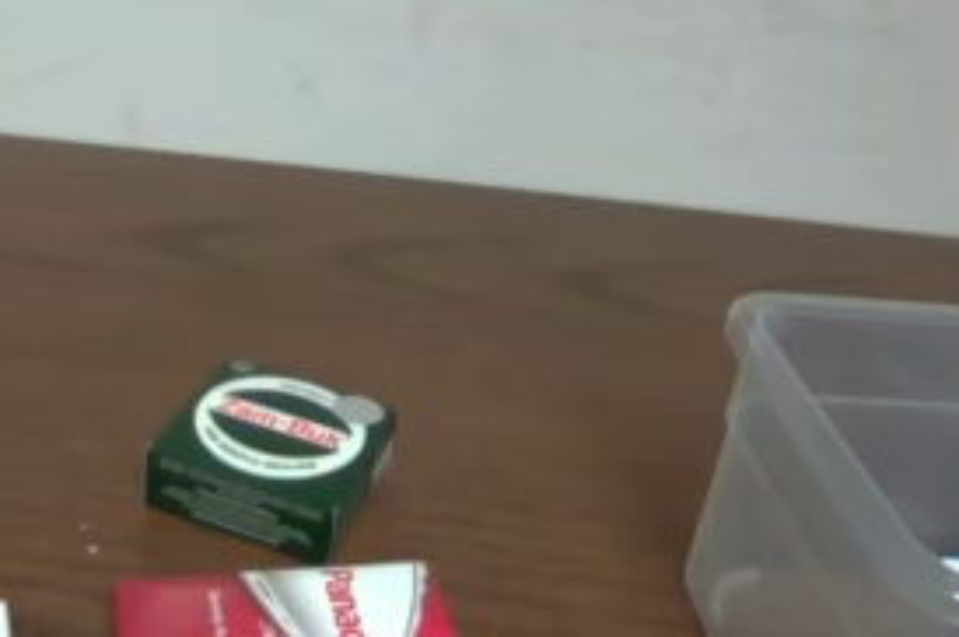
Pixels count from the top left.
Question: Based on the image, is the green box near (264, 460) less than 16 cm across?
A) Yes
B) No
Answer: A

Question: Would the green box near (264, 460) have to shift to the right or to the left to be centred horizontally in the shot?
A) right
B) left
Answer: A

